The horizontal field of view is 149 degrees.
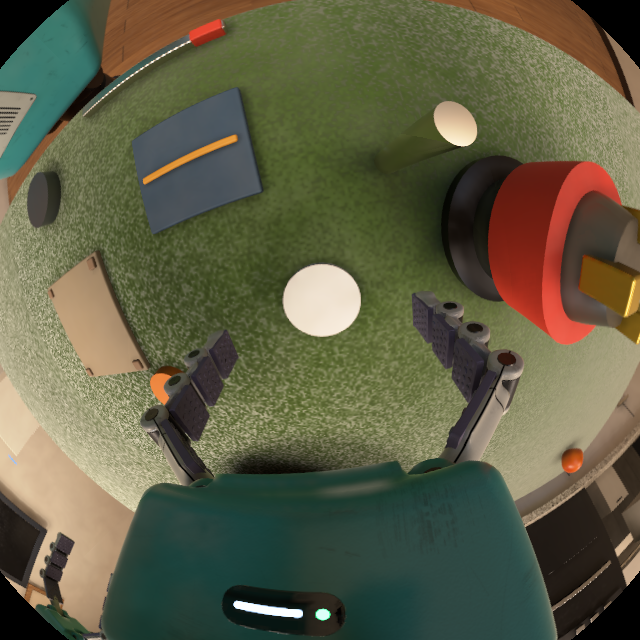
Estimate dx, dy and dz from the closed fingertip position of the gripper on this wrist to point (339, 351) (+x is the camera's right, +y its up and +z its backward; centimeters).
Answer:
(1.7, -2.4, -6.6)

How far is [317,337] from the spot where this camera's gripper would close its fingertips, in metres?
0.06

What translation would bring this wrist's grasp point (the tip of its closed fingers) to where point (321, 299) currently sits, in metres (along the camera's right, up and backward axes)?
(0.001, 0.020, -0.038)

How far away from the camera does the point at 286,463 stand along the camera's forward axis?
30.2 cm

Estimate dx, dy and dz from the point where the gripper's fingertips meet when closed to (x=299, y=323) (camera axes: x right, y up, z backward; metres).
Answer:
(-0.016, 0.002, -0.047)

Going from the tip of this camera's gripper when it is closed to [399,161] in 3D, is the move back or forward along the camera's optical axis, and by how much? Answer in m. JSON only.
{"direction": "back", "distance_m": 0.041}

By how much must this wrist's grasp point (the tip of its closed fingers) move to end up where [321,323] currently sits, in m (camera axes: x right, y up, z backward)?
(0.001, 0.002, -0.047)

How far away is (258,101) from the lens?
12.3cm

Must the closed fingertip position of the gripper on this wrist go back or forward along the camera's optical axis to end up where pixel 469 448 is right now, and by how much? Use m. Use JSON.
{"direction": "back", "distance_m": 0.097}

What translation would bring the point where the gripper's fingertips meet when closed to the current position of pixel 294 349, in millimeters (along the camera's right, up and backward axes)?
(-22, -22, -65)

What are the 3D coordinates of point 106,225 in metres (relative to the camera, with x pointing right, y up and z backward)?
(-0.202, 0.090, -0.157)

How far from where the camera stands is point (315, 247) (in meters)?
0.17

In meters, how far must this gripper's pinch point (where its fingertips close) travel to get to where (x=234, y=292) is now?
0.09

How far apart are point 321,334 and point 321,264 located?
0.06 meters

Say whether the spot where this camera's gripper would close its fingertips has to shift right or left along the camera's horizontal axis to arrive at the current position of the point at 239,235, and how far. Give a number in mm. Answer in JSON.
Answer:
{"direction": "left", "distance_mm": 60}

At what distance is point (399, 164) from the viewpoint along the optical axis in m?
0.11

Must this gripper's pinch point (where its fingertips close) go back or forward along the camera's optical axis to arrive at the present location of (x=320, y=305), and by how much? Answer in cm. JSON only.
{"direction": "forward", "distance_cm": 4.0}

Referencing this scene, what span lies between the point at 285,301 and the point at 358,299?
0.06 m

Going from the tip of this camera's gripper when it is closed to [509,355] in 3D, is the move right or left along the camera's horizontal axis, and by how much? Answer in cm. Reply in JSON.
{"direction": "right", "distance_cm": 6.9}

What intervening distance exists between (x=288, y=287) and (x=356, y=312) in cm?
5.7
